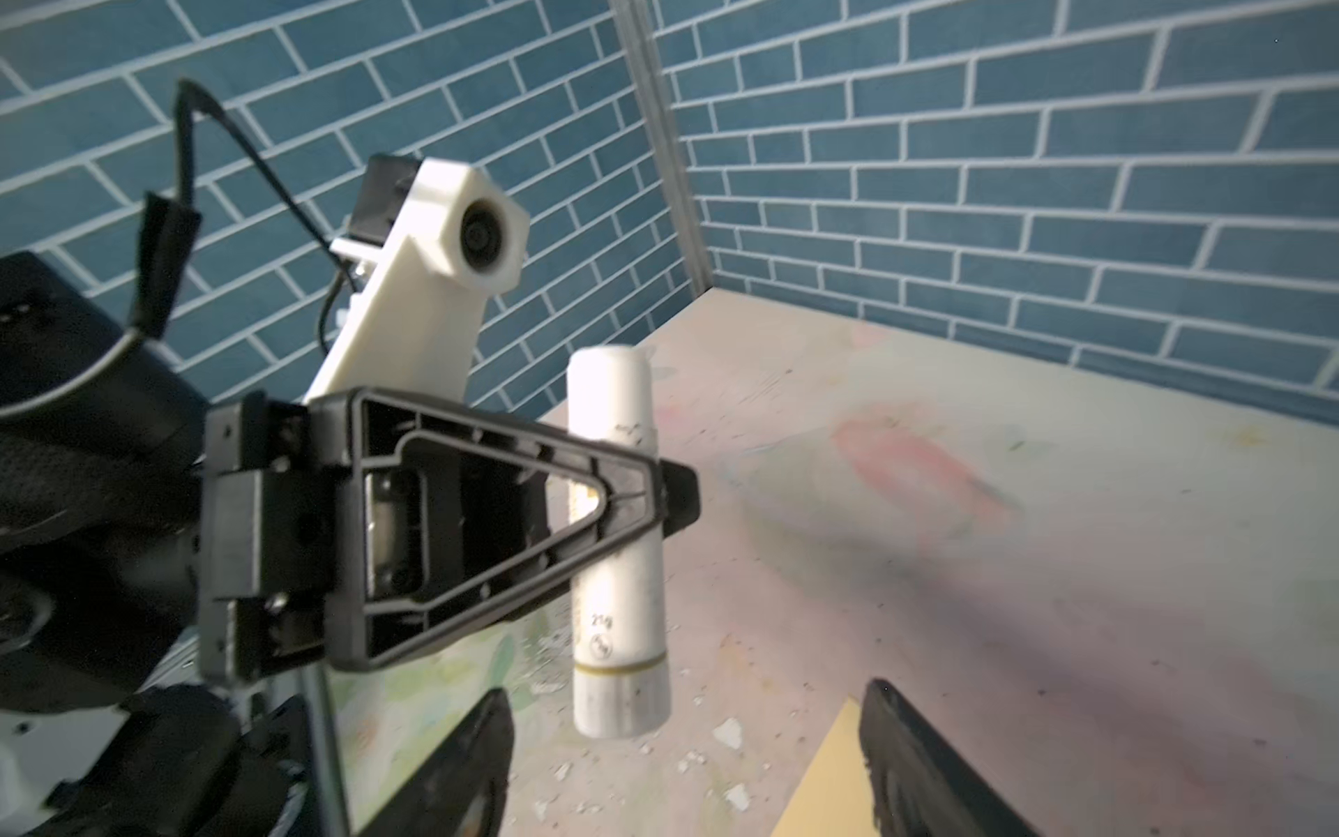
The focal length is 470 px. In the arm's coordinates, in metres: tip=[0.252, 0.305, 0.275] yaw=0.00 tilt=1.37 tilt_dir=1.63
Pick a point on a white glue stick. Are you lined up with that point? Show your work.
White glue stick: pixel (618, 615)
Spot straight below the gripper: below the image
Gap right in the image ~ -0.015 m
Gap up in the image ~ 0.023 m
Image right, in the arm's axes = (cos(yaw), sin(yaw)) = (cos(0.00), sin(0.00)) = (1.000, 0.000)
Image up, in the arm's axes = (-sin(yaw), cos(yaw)) = (0.000, 1.000)
Move = gap right * image right + gap up * image up = -0.015 * (1.000, 0.000) + 0.023 * (0.000, 1.000) = (-0.015, 0.023) m
Target = tip + move = (0.252, 0.305) + (-0.015, 0.023) = (0.237, 0.328) m
Distance to move = sqrt((-0.015)**2 + 0.023**2) = 0.027 m
Lined up (within 0.02 m)? 0.027 >= 0.02, so no
